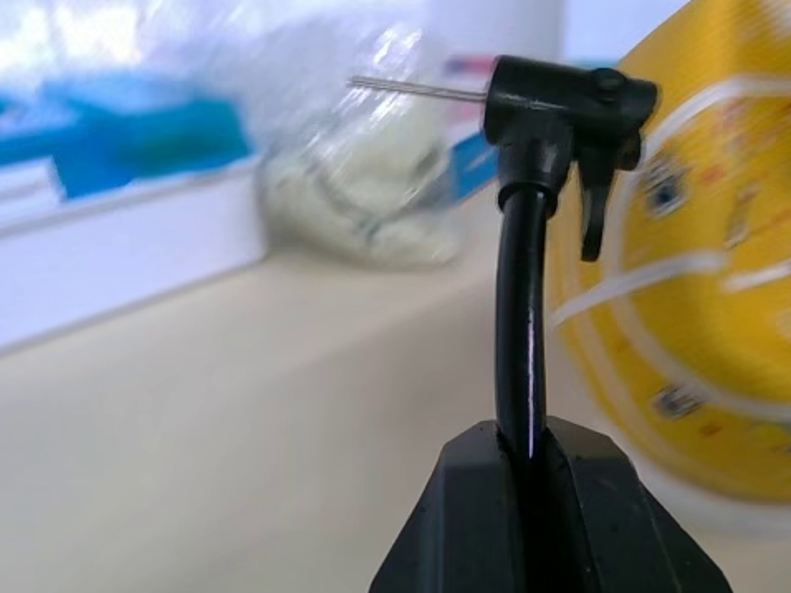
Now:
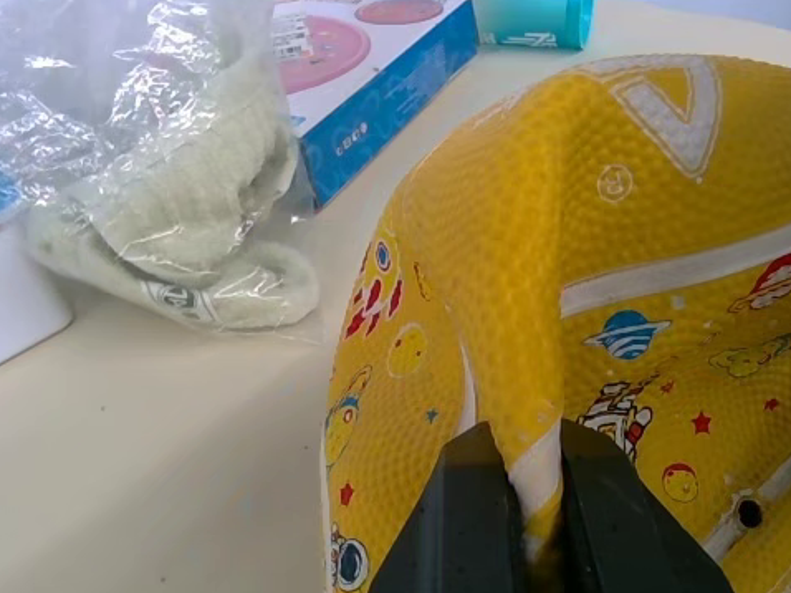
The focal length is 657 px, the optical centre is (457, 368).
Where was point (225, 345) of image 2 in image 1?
[390, 273]
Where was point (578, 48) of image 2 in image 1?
hidden
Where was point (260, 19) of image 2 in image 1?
[437, 57]
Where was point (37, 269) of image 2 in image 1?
[259, 210]
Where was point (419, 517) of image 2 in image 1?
on the gripper
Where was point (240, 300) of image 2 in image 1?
[406, 240]
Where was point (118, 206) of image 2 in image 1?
[338, 158]
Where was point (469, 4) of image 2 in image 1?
hidden
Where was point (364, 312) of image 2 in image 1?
hidden
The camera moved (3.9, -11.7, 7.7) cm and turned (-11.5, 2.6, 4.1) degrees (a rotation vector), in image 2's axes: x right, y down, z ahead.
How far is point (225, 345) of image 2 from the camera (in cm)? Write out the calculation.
Same point in image 1: (390, 273)
Lens distortion: small
Corrected for the turn = (390, 273) rotated by (11.5, -2.6, -4.1) degrees = (344, 138)
Disparity in y = 138 - 345 = -207 px
Pixels from centre = 138 - 368 = -230 px
Depth = (focal length × move down - pixels from centre × move ahead) / disparity = (657 × (-11.7) - (-230) × 7.7) / (-207) = (-7686.9 - (-1771)) / (-207) = -5915.9 / (-207) = 28.6 cm
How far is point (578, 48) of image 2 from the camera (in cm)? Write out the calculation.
Same point in image 1: hidden, so can't triangulate
Depth ≈ 49.2 cm
